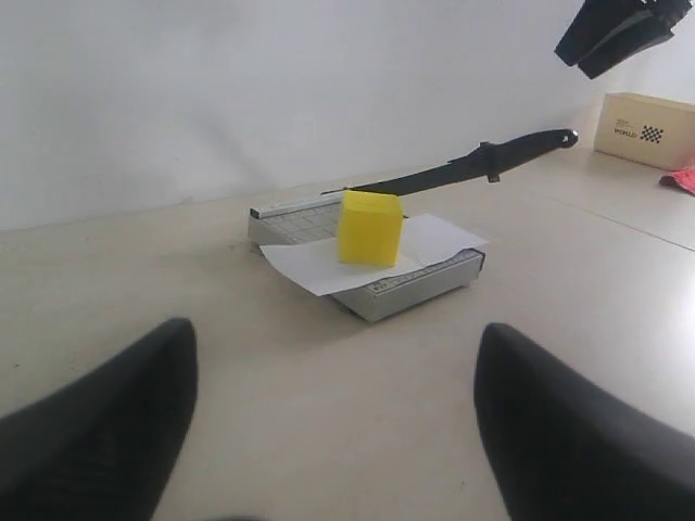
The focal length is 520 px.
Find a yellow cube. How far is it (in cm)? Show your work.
Position in the image: (370, 225)
Edge pixels: (366, 264), (373, 193)
Apparent size = sqrt((373 - 366)**2 + (264 - 193)**2) = 71 px
Actual size ~ 7.8 cm
Distance = focal length * actual size / apparent size = 520 * 7.8 / 71 = 57.1 cm
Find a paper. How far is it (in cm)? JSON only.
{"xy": [430, 241], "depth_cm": 62.4}
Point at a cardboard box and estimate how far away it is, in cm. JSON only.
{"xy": [643, 129], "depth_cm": 128.5}
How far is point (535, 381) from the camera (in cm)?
9.2
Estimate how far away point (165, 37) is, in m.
0.624
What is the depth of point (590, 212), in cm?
88.6
